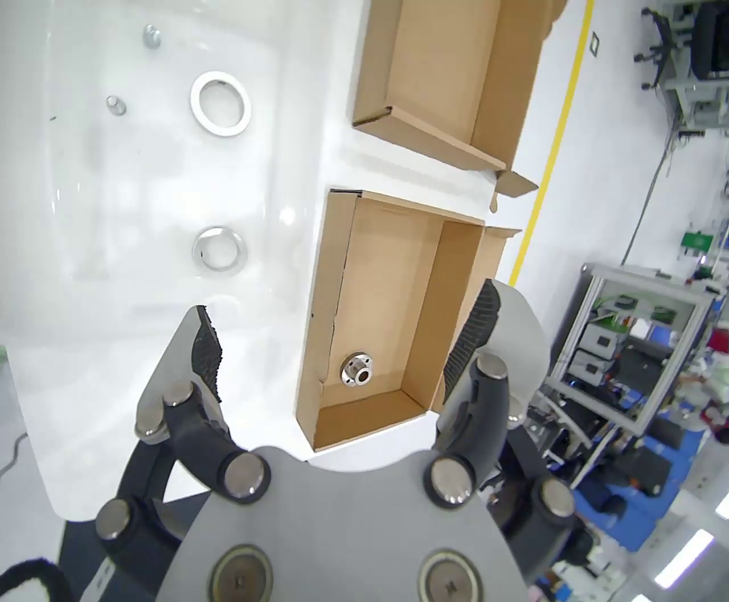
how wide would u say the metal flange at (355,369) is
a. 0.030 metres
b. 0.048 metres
b
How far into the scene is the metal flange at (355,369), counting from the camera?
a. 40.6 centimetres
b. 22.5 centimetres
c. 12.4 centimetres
a
